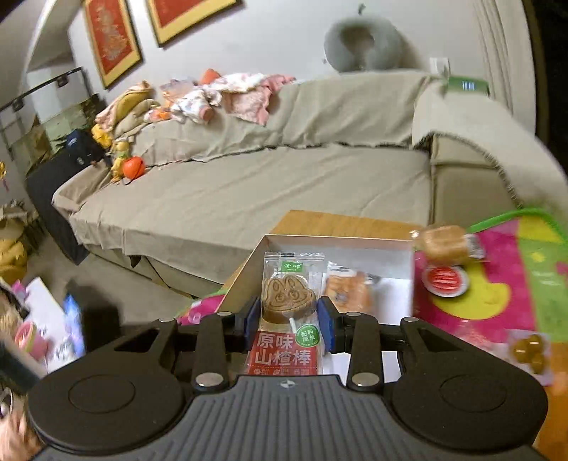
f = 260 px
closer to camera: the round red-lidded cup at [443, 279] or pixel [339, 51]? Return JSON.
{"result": "round red-lidded cup at [443, 279]"}
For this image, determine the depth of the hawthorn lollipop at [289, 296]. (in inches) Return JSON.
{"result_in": 5.0}
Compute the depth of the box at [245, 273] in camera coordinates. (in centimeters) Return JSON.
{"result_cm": 31.8}
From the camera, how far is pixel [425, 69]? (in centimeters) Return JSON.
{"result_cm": 83.4}
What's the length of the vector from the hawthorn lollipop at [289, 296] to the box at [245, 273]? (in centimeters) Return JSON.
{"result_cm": 19.9}
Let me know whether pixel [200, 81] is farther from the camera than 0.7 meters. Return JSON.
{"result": true}
